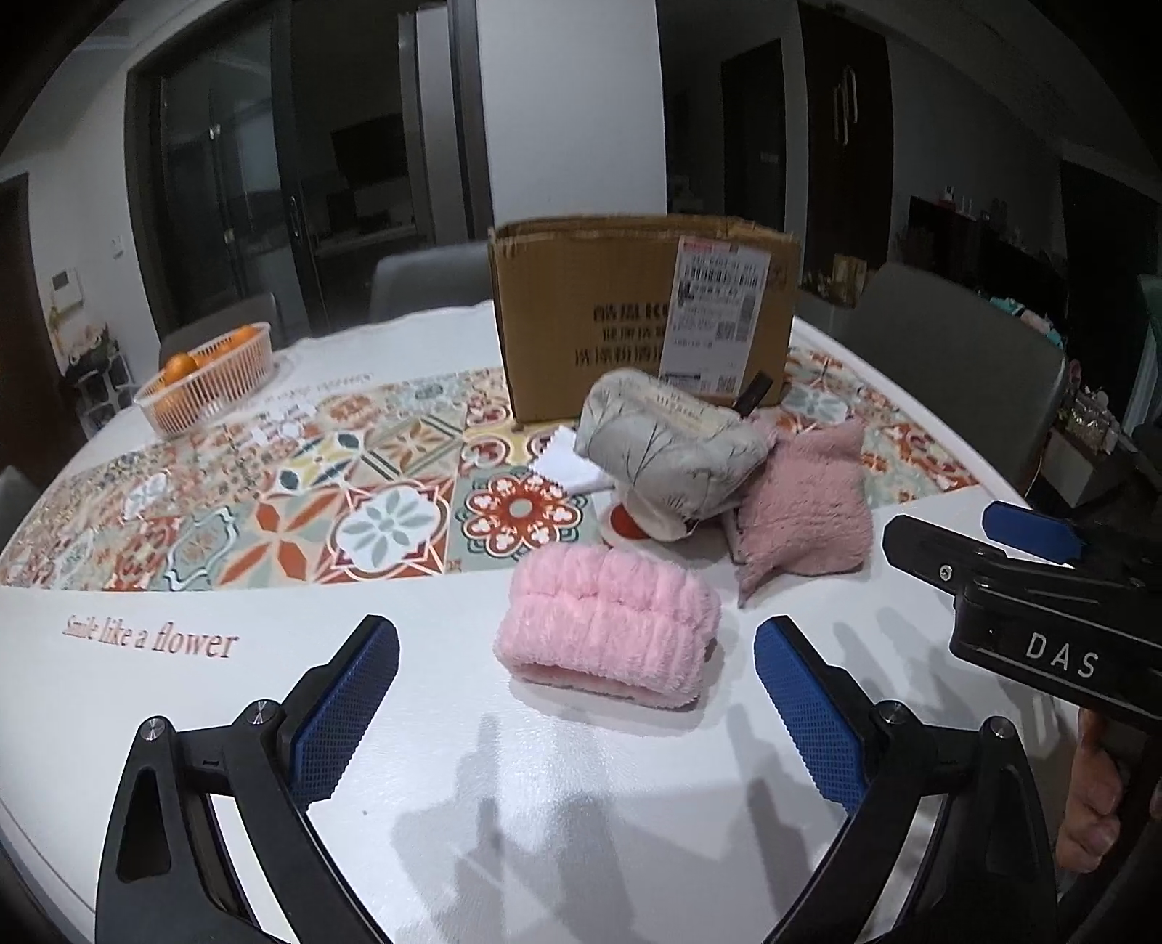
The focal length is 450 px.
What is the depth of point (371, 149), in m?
2.484
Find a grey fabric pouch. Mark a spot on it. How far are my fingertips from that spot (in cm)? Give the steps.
Where the fingertips would meet: at (574, 610), depth ≈ 13.1 cm
Grey fabric pouch: at (671, 451), depth ≈ 19.3 cm
Forward = object depth - fingertip depth = 19.3 - 13.1 = 6.2 cm
Right of the fingertips ≈ 4.2 cm
Down from the fingertips ≈ -5.3 cm
Total distance = sqrt(forward^2 + right^2 + down^2) = sqrt(6.2^2 + 4.2^2 + (-5.3)^2) = 9.2 cm
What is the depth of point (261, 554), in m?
0.260
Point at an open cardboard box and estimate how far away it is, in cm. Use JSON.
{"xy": [640, 311], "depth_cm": 30.6}
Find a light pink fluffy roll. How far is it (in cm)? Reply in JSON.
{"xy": [608, 624], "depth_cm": 16.1}
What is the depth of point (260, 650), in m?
0.199
